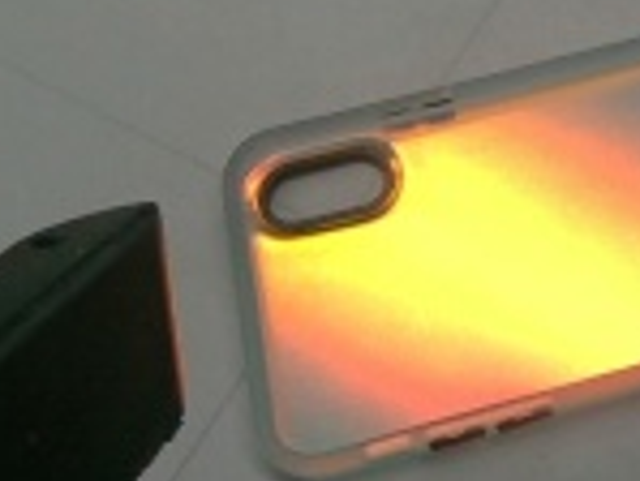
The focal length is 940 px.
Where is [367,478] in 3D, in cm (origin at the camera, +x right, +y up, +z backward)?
(1.0, -4.6, -18.7)

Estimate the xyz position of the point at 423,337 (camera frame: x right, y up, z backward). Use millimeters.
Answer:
(22, -20, -194)

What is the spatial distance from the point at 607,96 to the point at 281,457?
4.08 inches

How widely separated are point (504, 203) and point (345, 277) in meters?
0.037

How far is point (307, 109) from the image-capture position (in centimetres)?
22.4

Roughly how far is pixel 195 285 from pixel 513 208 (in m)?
0.070

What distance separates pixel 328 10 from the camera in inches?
9.19

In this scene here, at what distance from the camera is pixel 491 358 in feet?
0.616

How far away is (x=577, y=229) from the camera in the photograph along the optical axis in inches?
7.58

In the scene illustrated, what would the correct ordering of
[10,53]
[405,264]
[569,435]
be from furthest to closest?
[10,53], [405,264], [569,435]

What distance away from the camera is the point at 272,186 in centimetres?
21.8

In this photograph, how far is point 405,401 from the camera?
0.190 meters

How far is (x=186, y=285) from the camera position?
215 mm

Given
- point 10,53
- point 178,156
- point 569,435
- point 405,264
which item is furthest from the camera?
point 10,53

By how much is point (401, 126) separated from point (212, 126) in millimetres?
45

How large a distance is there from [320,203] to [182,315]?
37 millimetres

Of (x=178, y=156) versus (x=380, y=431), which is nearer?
(x=380, y=431)

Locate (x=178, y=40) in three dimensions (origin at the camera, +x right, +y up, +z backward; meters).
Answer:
(-0.033, 0.049, -0.242)

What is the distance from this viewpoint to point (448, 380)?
0.189m

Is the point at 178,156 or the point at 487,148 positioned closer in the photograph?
the point at 487,148

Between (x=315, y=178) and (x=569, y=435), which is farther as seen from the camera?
(x=315, y=178)

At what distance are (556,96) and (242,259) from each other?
0.078 meters

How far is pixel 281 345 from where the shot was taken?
0.202 meters
